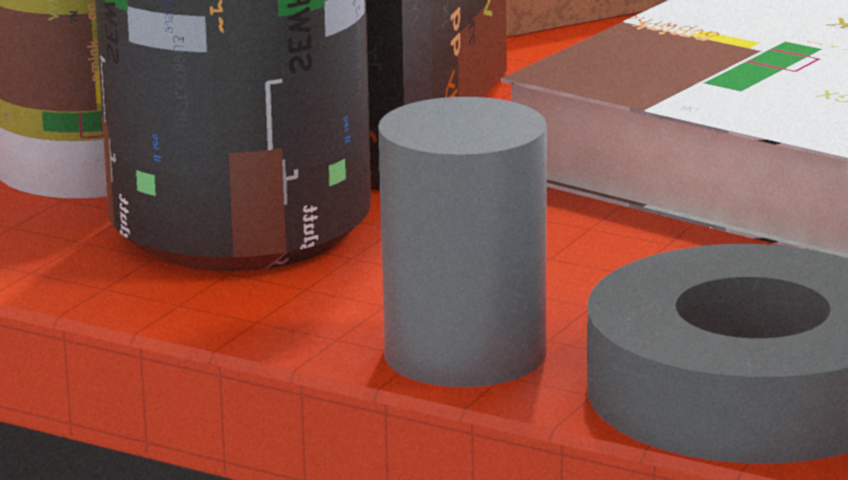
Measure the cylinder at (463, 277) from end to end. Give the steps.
Physical span ≈ 6.2 cm
Edges: (463, 97), (463, 386)
Span in pixels = 386 - 97 = 289 px
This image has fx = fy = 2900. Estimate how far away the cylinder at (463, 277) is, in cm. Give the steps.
Distance from the camera = focal length × physical span / span in pixels = 2900 × 6.2 / 289 = 62.2 cm
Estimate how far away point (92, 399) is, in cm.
64.9
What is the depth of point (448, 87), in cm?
74.3
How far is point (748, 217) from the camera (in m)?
0.686
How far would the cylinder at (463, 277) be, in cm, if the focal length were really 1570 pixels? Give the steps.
Distance from the camera = focal length × physical span / span in pixels = 1570 × 6.2 / 289 = 33.7 cm
